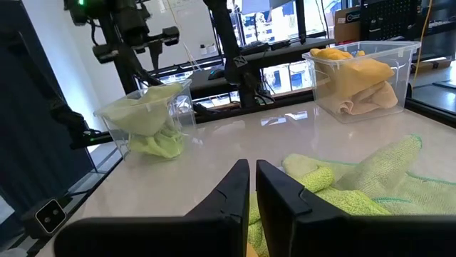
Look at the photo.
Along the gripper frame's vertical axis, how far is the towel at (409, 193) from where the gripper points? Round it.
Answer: down: 5 inches
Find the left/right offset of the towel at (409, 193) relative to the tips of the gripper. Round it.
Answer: right: 9 inches
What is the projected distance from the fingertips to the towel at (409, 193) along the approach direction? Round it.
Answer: 6 inches
